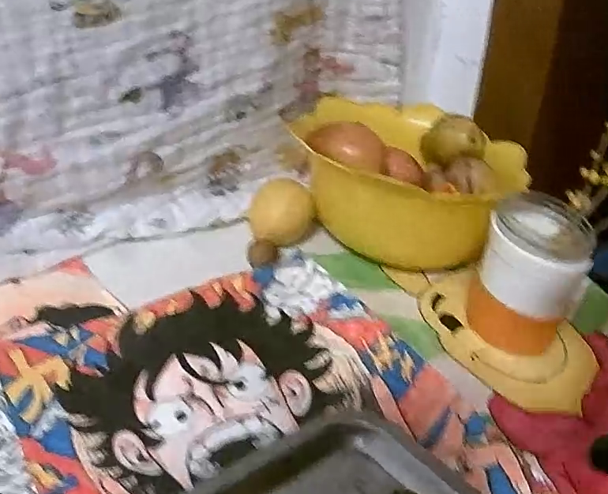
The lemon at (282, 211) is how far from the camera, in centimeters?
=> 50.4 cm
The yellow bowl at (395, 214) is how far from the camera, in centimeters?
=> 45.6 cm
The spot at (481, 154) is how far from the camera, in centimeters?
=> 54.2 cm
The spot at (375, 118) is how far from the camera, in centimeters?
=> 60.0 cm
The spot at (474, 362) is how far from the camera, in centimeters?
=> 42.6 cm
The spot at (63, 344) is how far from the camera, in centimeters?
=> 37.8 cm
